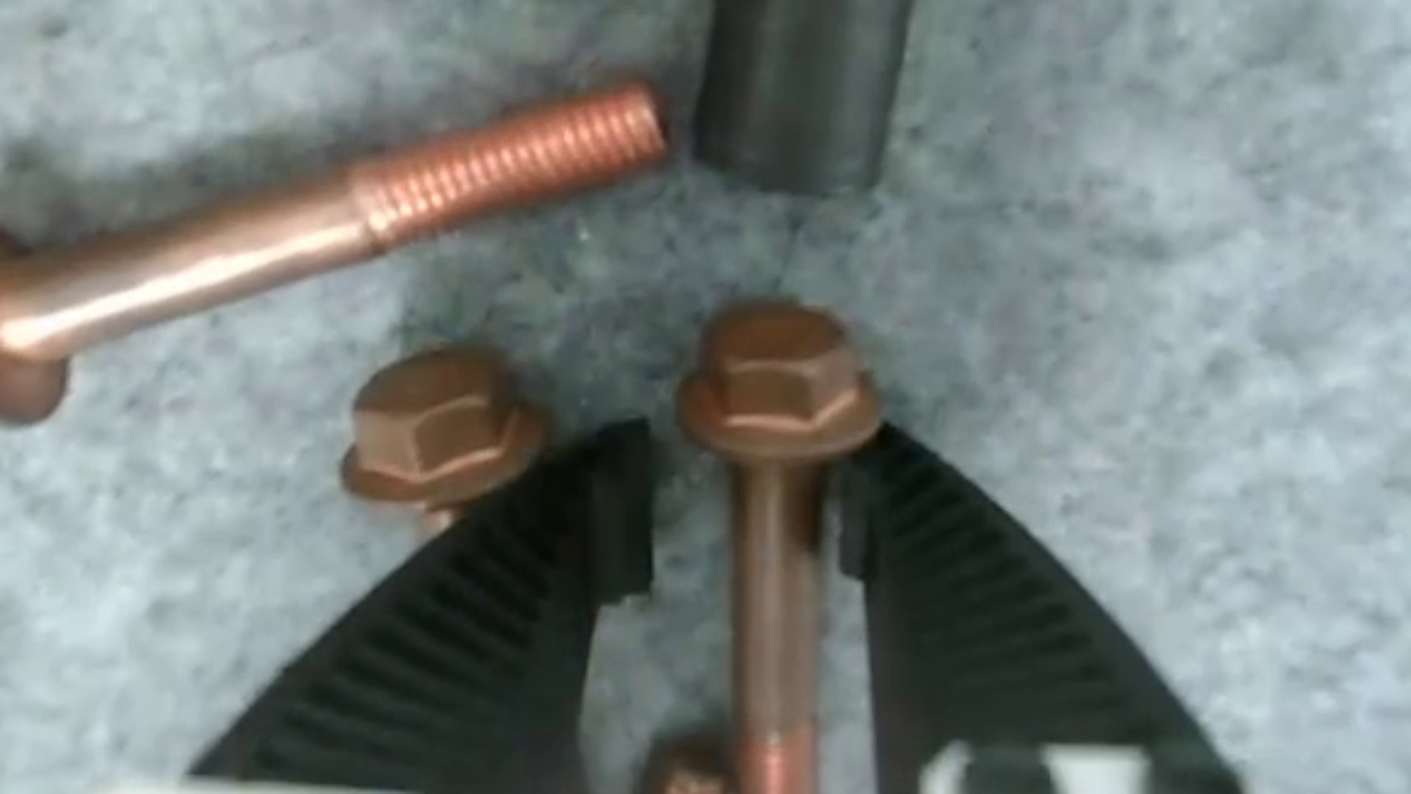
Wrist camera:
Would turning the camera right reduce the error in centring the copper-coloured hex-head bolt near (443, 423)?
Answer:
no
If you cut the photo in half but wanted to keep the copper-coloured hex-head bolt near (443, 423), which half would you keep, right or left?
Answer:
left
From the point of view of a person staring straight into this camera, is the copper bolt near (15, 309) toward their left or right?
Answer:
right
